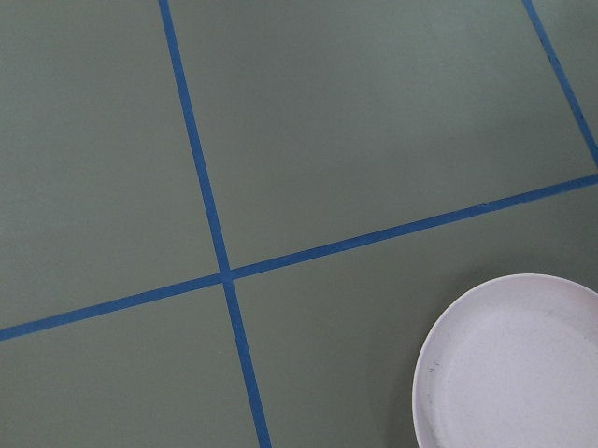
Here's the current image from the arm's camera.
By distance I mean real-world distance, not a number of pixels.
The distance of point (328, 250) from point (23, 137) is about 0.327 m.
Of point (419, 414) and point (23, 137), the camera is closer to point (419, 414).
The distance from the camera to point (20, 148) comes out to 0.435 m.
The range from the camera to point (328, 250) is 0.421 m.
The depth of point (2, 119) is 0.441 m.
